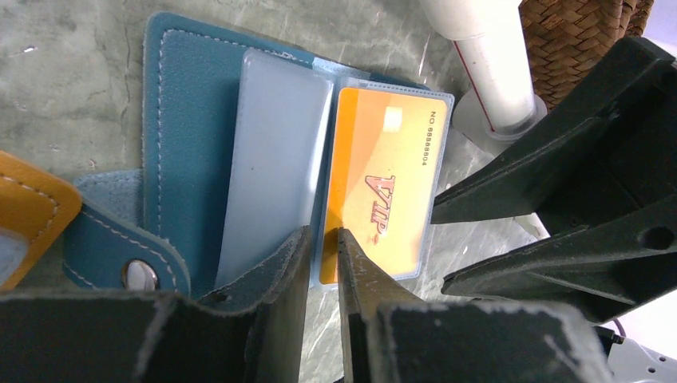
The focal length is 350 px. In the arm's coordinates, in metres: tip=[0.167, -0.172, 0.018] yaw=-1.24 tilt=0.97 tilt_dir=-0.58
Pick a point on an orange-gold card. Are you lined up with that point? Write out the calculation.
Orange-gold card: pixel (391, 124)
Where the gripper would land if it went straight down: (323, 234)
Gap right in the picture ~ 0.030 m
Gap up in the picture ~ 0.045 m
Picture right, in the arm's axes = (cos(yaw), sin(yaw)) = (cos(-1.24), sin(-1.24)) = (0.325, -0.946)
Picture up, in the arm's axes = (-sin(yaw), cos(yaw)) = (0.946, 0.325)
Move = gap right * picture right + gap up * picture up = 0.030 * (0.325, -0.946) + 0.045 * (0.946, 0.325) = (0.052, -0.014) m
New position = tip + move = (0.167, -0.172) + (0.052, -0.014) = (0.219, -0.186) m
Length of the move = sqrt(0.052**2 + (-0.014)**2) = 0.054 m
Lined up (within 0.02 m)? 0.054 >= 0.02, so no
